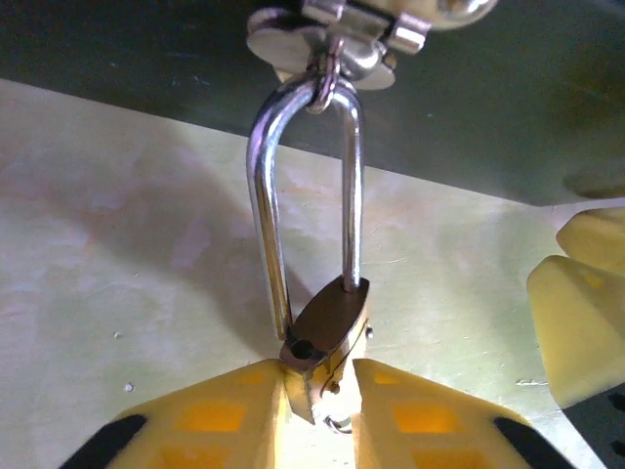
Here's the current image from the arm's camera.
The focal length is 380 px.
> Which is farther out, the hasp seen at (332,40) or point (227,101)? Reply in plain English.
It would be point (227,101).
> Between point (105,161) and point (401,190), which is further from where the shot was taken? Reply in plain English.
Point (401,190) lies farther out.
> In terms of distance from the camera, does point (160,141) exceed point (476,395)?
no
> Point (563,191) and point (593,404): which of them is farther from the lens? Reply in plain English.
Point (563,191), by depth.
